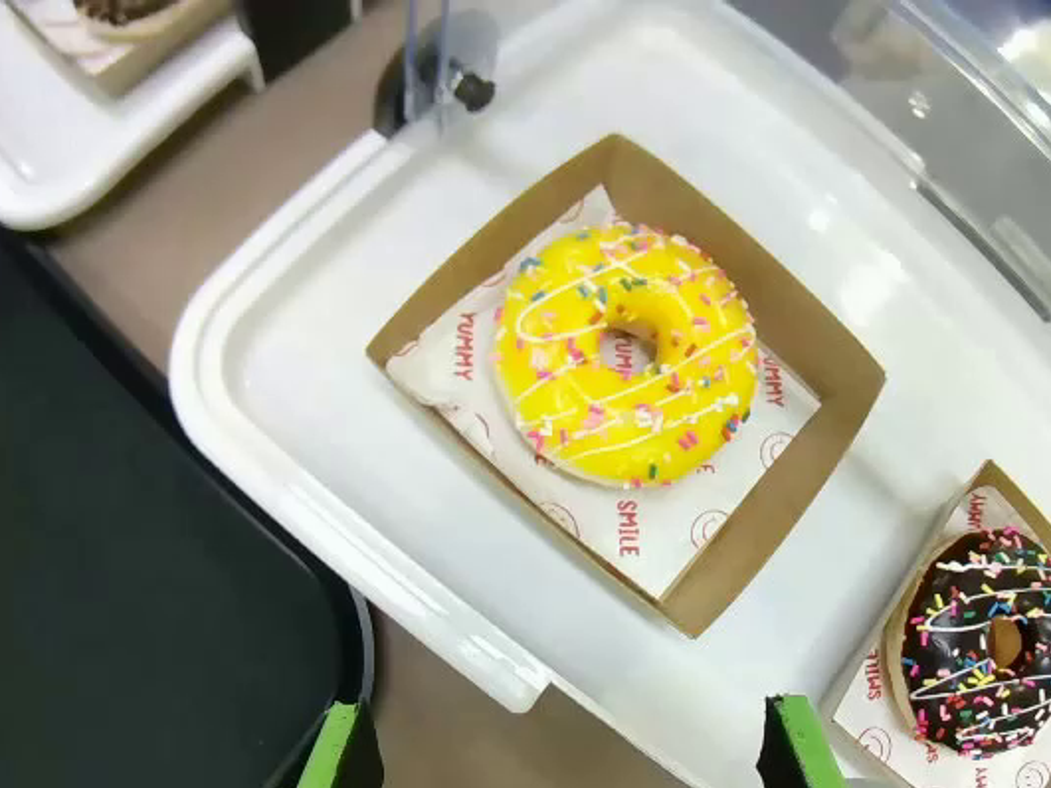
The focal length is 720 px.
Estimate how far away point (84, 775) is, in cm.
19.9
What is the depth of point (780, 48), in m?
0.293
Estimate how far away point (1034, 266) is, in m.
0.304
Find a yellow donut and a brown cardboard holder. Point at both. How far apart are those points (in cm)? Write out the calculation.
Yellow donut: at (612, 426), depth ≈ 22.8 cm
Brown cardboard holder: at (798, 327), depth ≈ 26.6 cm
Offset across the image ≈ 8.3 cm
Depth offset = 26.6 − 22.8 = 3.8 cm
Total distance = √(offset across the image² + depth offset²) = √(8.3² + 3.8²) = 9.1 cm
